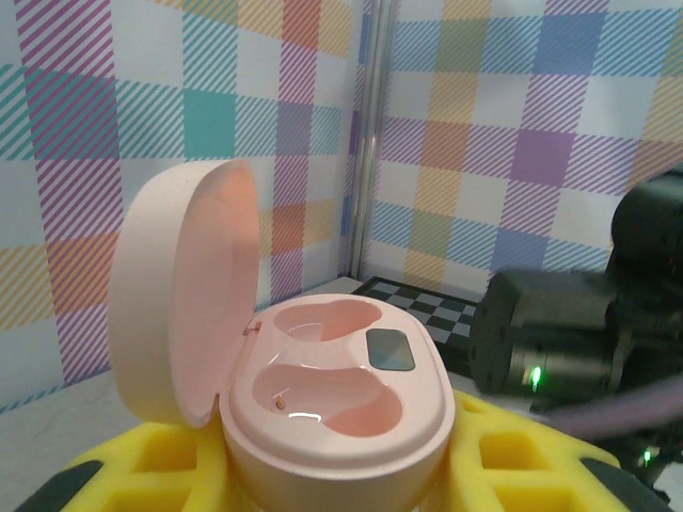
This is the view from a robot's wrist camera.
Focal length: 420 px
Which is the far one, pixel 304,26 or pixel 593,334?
Pixel 304,26
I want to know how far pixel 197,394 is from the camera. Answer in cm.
6.4 centimeters
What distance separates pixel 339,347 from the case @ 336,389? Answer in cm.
1.0 centimeters
